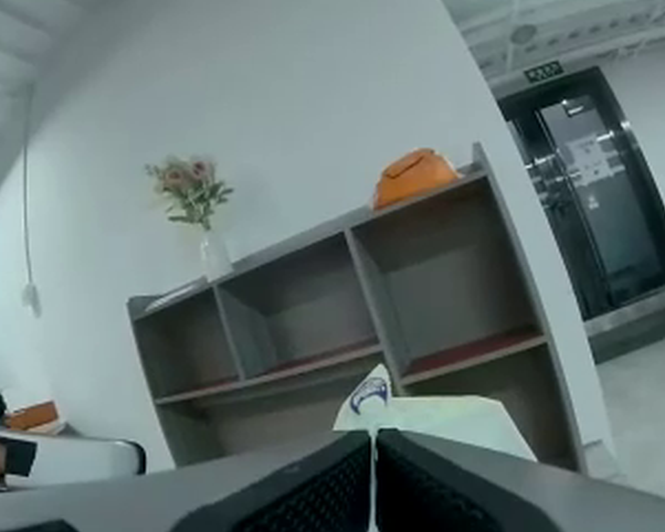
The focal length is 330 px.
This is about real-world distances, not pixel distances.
need distance pixel (511, 382) to pixel (537, 332)
6.1 inches
Which one is closer up, pixel (310, 162) or pixel (91, 250)?
pixel (310, 162)
Find the distance between pixel (537, 332) and the camera.
18.8 inches
I'm wondering how far pixel (288, 47) is from pixel (310, 162).
13.4 inches
